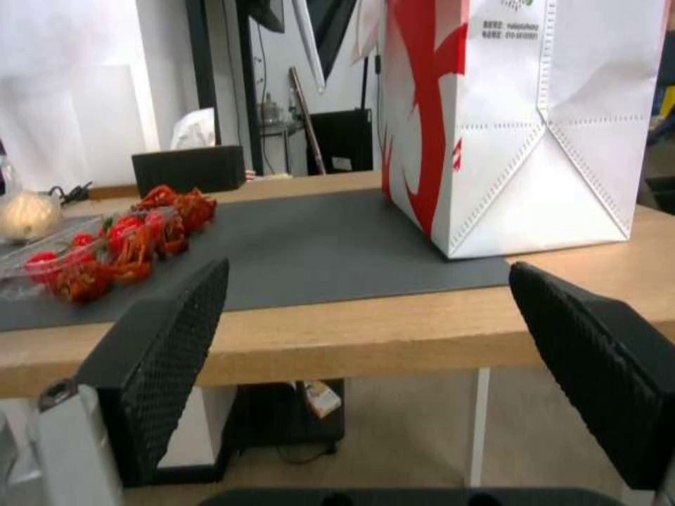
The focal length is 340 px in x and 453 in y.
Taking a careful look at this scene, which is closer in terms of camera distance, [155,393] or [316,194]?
[155,393]

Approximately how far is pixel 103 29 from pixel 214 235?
0.640m

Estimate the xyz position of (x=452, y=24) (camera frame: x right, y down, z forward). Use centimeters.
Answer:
(10.0, -15.2, 30.2)

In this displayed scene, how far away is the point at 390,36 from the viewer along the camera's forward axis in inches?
17.60

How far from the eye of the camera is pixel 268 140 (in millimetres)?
1853

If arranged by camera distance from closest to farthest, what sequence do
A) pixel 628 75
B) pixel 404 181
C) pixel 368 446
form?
pixel 628 75 → pixel 404 181 → pixel 368 446

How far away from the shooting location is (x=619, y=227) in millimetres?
342

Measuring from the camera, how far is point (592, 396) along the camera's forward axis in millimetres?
83

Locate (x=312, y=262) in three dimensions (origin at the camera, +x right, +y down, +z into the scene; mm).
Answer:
(-30, 8, 377)

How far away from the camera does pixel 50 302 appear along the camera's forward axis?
0.344 metres

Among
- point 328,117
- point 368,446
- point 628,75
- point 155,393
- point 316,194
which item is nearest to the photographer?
point 155,393

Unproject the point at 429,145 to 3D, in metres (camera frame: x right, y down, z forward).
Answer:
(0.095, -0.085, 0.363)

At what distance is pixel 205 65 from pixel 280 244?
73.4cm

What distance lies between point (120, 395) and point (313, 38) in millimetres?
1395

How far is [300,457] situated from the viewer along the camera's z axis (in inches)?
47.63

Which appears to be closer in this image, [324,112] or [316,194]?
[316,194]

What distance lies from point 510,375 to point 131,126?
1513 mm

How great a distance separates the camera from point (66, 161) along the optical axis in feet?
2.937

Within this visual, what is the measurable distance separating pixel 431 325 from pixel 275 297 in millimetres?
139

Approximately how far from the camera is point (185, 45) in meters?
1.010

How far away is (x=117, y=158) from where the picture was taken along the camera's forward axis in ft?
2.800

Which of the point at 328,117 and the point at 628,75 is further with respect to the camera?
the point at 328,117

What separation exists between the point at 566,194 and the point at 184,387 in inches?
14.29
